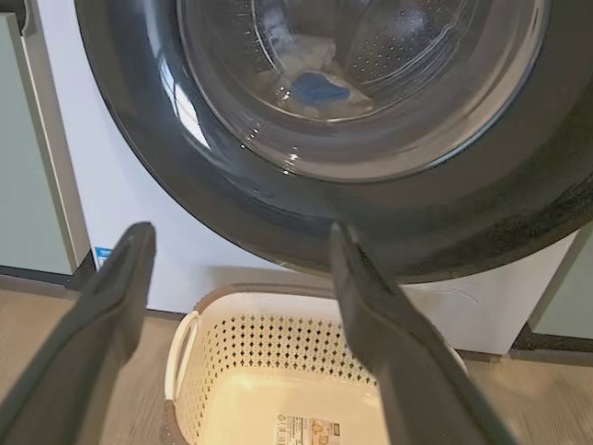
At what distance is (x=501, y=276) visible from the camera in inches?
22.59

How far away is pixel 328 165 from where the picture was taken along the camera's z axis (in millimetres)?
472

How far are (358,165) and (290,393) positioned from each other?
33.0cm

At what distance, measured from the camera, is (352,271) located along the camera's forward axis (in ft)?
0.280

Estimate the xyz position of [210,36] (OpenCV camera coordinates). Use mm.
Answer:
(-84, -182, 420)

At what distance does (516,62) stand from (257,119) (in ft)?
0.792

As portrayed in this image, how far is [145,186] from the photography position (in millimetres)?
527

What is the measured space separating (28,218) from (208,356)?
30.5cm

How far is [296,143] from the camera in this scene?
1.553ft

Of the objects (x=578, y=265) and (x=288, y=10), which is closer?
(x=288, y=10)

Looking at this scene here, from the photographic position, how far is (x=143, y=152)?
1.488 ft

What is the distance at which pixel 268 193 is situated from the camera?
48.3cm

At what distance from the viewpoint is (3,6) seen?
1.316 feet

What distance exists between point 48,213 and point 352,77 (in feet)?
1.415

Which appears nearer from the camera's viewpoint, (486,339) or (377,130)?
(377,130)

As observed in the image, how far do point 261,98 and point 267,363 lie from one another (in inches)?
14.33

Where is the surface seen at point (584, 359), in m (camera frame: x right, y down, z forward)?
(0.413, 0.195, 0.711)

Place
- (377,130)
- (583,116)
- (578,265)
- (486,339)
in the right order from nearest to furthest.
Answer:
(583,116)
(377,130)
(578,265)
(486,339)

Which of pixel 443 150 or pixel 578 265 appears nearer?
pixel 443 150

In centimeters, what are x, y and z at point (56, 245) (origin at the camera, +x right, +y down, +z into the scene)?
(-34.0, 3.5, 61.4)

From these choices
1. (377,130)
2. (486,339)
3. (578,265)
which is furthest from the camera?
(486,339)

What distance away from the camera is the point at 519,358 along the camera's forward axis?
70.7 cm

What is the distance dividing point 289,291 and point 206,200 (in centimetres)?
17.2
